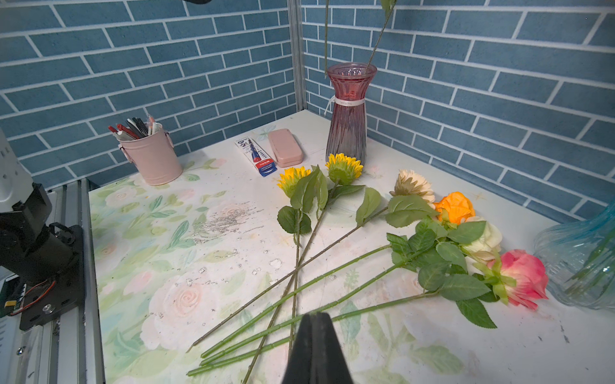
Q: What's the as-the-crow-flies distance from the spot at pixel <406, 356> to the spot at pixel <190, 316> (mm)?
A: 307 millimeters or so.
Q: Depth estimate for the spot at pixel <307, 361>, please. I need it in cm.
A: I'd say 6.8 centimeters.
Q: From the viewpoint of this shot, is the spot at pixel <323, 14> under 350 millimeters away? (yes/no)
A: no
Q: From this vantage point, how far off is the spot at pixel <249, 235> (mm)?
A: Close to 425 millimeters.
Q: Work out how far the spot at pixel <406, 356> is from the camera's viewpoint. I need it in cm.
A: Looks like 27.6 centimeters.
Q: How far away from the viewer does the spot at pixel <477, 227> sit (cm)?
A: The depth is 35.0 centimeters.
